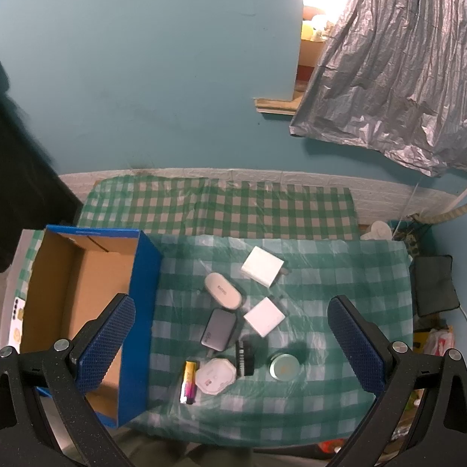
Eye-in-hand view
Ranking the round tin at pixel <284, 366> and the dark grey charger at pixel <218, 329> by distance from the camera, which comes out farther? That would be the dark grey charger.
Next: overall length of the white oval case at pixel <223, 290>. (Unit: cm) My estimate is 7.4 centimeters.
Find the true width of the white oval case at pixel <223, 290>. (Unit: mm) That'd be about 37 millimeters.
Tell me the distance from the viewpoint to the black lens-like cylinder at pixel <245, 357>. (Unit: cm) I'd estimate 28.9 centimeters.
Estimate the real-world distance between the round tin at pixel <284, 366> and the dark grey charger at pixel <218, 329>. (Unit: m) About 0.113 meters.
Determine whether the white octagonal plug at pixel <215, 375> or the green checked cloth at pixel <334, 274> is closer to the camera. The white octagonal plug is in front.
